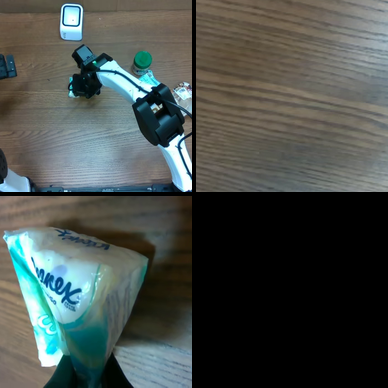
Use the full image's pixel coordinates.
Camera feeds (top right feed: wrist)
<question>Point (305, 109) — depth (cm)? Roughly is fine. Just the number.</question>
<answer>27</answer>
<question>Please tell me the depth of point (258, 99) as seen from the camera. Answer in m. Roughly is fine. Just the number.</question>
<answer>0.27</answer>
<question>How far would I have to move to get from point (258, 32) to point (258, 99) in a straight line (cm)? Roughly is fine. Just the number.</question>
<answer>5</answer>
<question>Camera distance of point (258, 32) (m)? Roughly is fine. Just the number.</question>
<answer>0.27</answer>
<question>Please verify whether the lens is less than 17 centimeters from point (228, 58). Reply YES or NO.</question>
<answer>NO</answer>
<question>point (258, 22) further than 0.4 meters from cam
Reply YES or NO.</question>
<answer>NO</answer>
